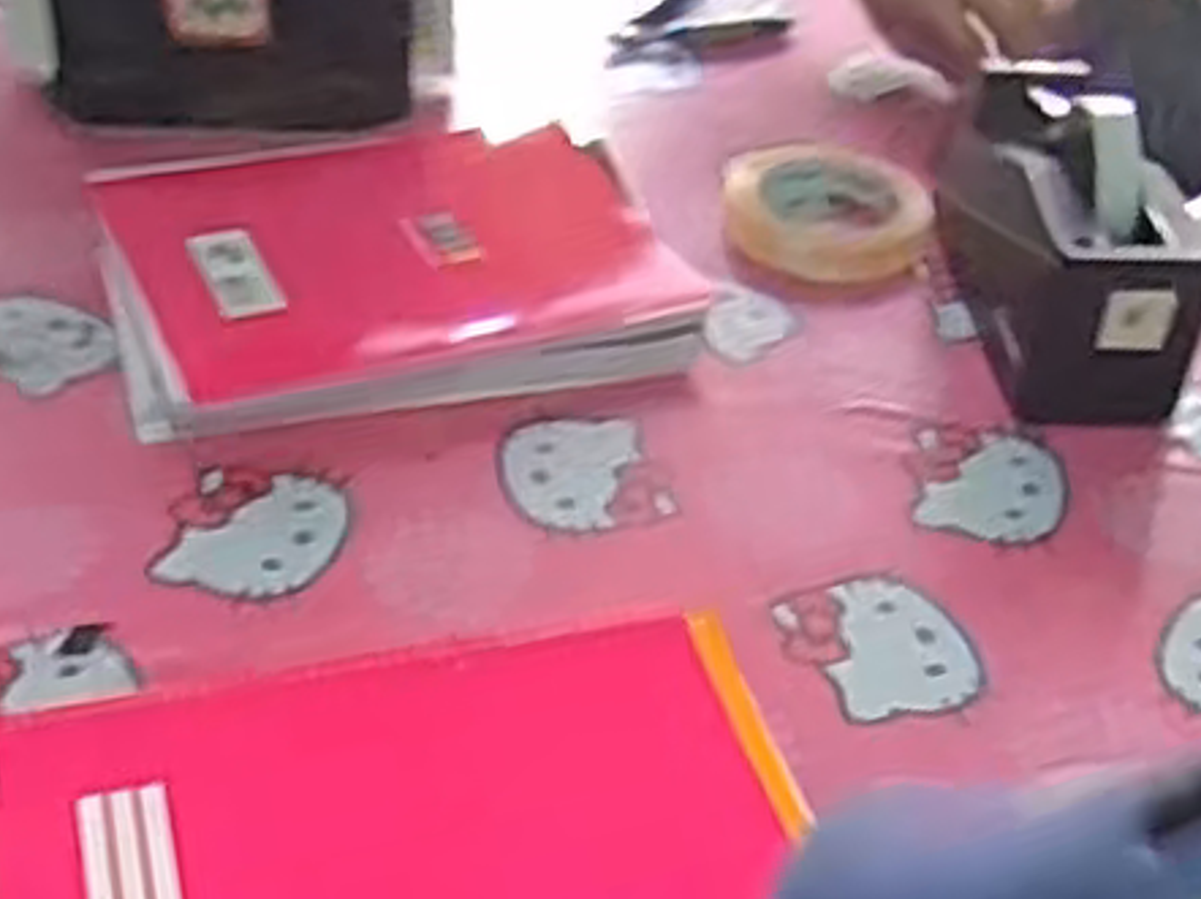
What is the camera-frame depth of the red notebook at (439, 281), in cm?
86.1
